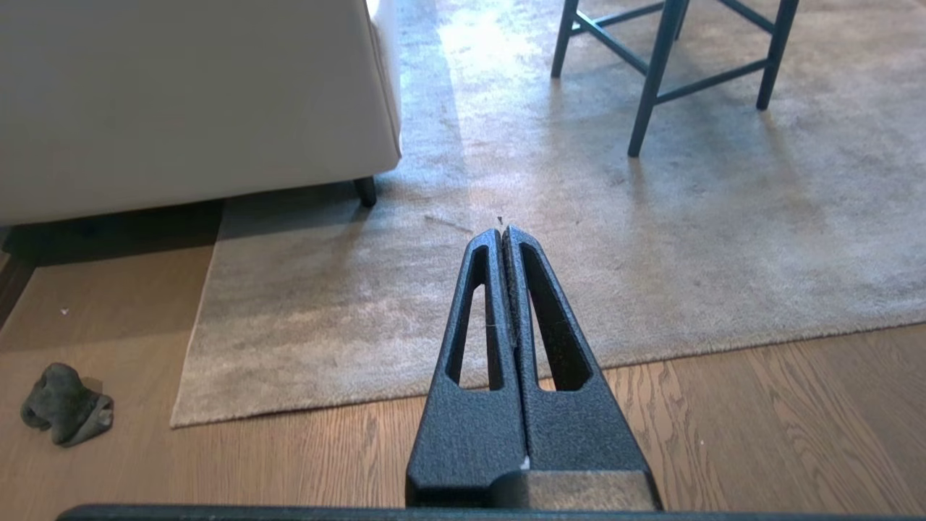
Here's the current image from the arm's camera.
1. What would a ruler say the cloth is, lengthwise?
Maybe 13.4 centimeters.
